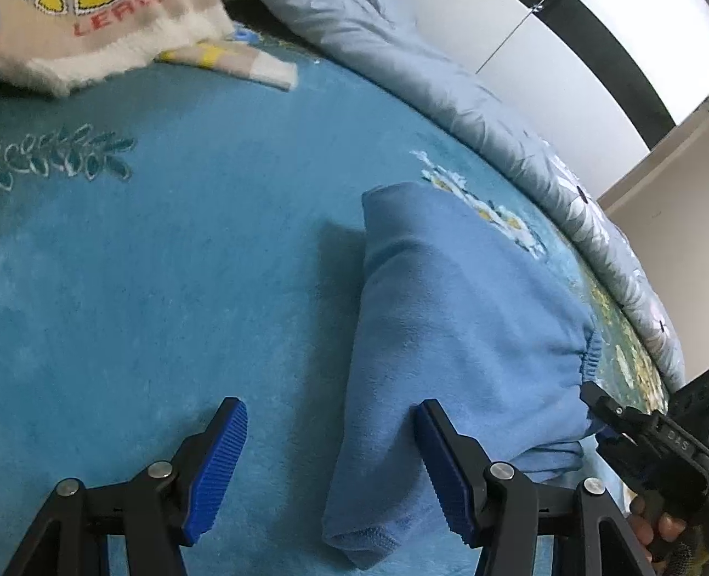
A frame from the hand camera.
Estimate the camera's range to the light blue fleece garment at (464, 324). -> About 143 mm.
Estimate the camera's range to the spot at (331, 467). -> About 127 mm.
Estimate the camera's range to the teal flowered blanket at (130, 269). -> About 125 mm.
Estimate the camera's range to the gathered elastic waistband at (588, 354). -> About 212 mm.
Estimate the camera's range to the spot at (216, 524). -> About 90 mm.
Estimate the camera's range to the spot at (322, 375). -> About 149 mm.
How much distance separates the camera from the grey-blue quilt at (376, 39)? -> 449 mm, roughly.
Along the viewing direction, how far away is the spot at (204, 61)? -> The camera is 261 mm from the spot at (204, 61).
